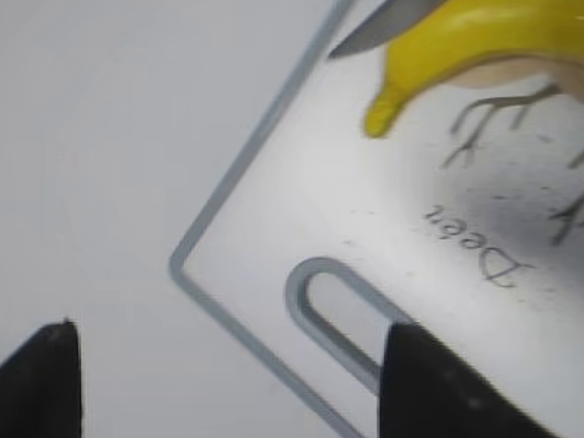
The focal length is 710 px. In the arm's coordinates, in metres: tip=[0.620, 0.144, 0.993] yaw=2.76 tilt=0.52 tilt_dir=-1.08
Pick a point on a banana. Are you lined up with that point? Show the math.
Banana: pixel (574, 15)
Where the gripper would land: (419, 247)
Offset right in the image ≈ 0.059 m
Offset up in the image ≈ 0.093 m
Image right, in the arm's axes = (cos(yaw), sin(yaw)) = (cos(2.76), sin(2.76)) = (-0.928, 0.372)
Image up, in the arm's axes = (-sin(yaw), cos(yaw)) = (-0.372, -0.928)
Move = offset right × image right + offset up × image up = 0.059 × (-0.928, 0.372) + 0.093 × (-0.372, -0.928) = (-0.089, -0.064) m
Goal = tip + move = (0.620, 0.144) + (-0.089, -0.064) = (0.531, 0.080) m
Distance to move = √((-0.089)² + (-0.064)²) = 0.110 m
Lined up (within 0.02 m)? 0.110 ≥ 0.02, so no
